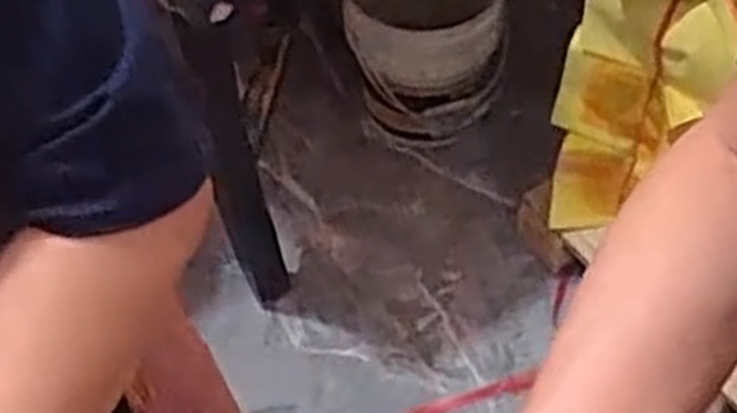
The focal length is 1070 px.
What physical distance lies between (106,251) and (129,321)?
1.81 inches

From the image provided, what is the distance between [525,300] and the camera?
1586 millimetres

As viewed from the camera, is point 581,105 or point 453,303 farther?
point 453,303

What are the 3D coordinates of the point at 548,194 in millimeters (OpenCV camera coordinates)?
(262, -17, 1550)

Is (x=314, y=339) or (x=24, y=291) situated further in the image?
(x=314, y=339)

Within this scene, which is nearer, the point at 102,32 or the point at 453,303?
the point at 102,32

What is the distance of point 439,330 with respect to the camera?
158.6cm

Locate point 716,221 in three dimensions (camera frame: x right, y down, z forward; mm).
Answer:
(132, 6, 401)

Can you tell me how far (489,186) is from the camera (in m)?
1.71

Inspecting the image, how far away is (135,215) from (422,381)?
3.709 feet

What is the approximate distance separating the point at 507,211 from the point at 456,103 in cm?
18.9

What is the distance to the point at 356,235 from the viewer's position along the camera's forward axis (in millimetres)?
1664

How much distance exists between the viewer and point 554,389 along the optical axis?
390 millimetres

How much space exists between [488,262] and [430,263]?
89mm

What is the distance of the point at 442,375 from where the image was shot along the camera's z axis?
1558mm

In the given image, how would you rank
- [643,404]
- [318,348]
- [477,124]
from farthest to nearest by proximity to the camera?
1. [477,124]
2. [318,348]
3. [643,404]

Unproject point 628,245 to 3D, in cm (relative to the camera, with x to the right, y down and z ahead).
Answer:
(10.1, 1.5, 41.1)

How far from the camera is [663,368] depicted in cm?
38.5

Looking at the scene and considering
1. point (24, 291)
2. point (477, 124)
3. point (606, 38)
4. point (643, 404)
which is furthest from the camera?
point (477, 124)

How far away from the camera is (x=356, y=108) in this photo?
185.9 cm

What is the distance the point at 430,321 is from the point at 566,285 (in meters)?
0.21

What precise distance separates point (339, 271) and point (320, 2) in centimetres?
43.3

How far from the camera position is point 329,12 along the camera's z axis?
1747 millimetres
